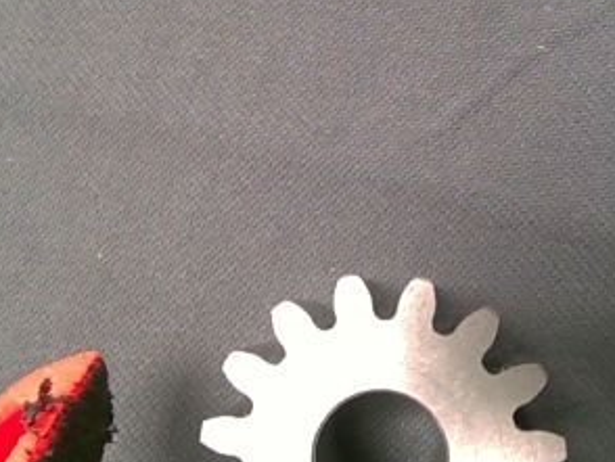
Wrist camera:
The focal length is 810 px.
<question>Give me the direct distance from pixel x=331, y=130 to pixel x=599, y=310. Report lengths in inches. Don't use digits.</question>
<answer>Two inches</answer>
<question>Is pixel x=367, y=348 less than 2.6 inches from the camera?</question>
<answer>No</answer>
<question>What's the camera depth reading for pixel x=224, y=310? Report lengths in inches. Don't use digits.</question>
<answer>Five inches</answer>
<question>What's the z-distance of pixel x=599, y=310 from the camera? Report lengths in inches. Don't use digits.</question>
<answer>Four inches</answer>
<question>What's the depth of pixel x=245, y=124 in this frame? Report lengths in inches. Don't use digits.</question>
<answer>Five inches</answer>
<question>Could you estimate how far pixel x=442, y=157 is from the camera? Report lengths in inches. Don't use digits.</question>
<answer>Five inches</answer>
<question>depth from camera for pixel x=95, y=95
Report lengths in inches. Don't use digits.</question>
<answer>Five inches</answer>
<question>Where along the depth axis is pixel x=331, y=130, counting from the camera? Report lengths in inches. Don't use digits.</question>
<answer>Five inches</answer>
